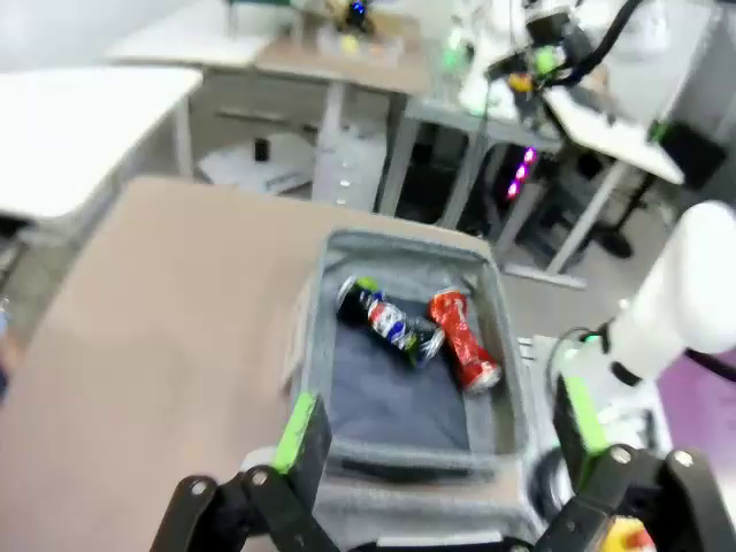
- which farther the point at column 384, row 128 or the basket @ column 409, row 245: the point at column 384, row 128
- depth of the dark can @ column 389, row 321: 0.460 metres
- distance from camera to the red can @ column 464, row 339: 0.463 metres
